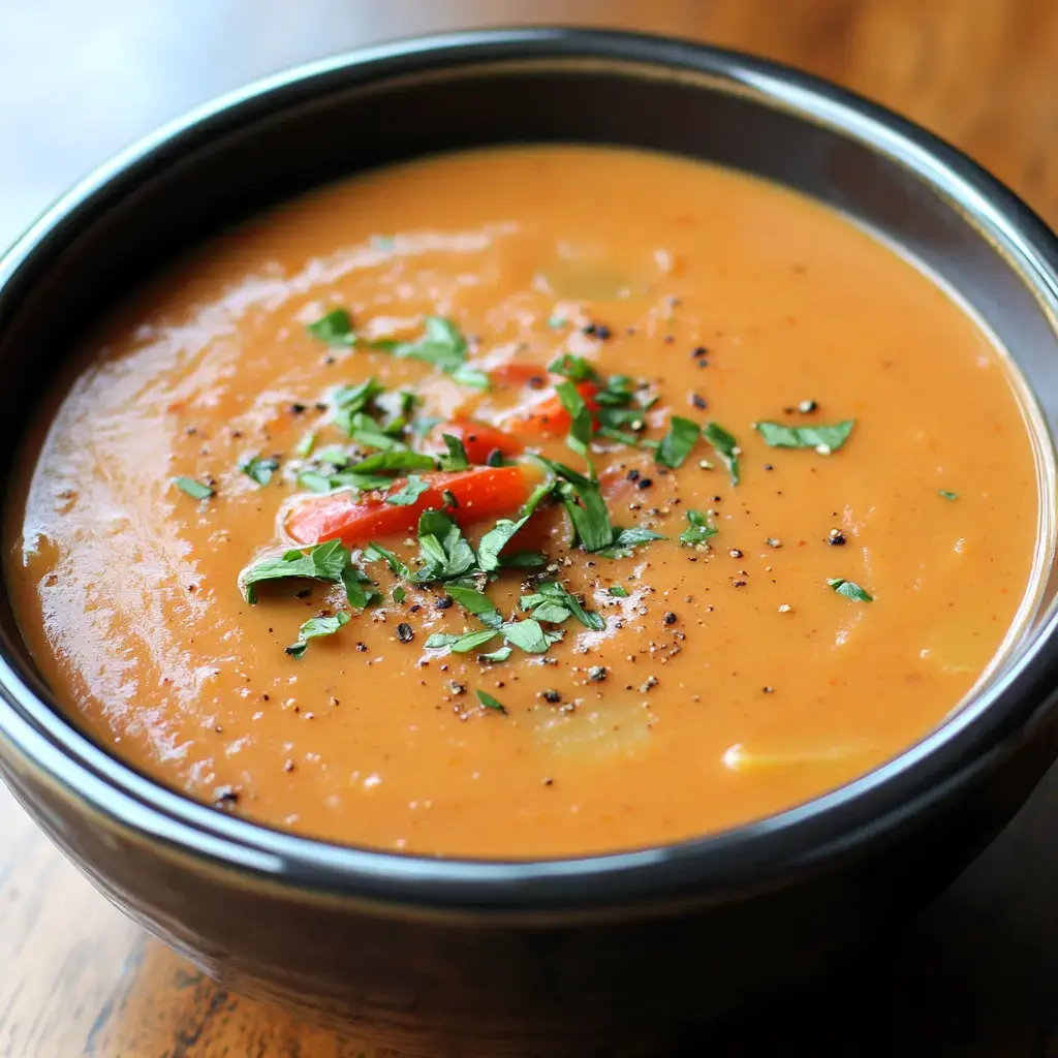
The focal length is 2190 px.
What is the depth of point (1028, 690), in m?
0.221
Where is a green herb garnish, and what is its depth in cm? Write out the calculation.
Position in the image: (297, 567)
Edges: (238, 581), (348, 555)
Span in pixels = √((348 - 238)² + (581 - 555)²) = 113 px
Actual span ≈ 1.3 cm
Depth = focal length · actual span / span in pixels = 2190 · 1.3 / 113 = 25.2 cm
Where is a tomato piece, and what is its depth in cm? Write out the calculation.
Position in the image: (398, 518)
Edges: (285, 526), (529, 484)
Span in pixels = √((529 - 285)² + (526 - 484)²) = 248 px
Actual span ≈ 3.0 cm
Depth = focal length · actual span / span in pixels = 2190 · 3.0 / 248 = 26.5 cm
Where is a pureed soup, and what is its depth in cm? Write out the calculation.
Position in the image: (526, 509)
Edges: (14, 546), (1029, 472)
Span in pixels = √((1029 - 14)² + (546 - 472)²) = 1018 px
Actual span ≈ 12.5 cm
Depth = focal length · actual span / span in pixels = 2190 · 12.5 / 1018 = 26.9 cm
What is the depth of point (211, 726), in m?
0.244
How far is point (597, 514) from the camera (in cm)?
26.5
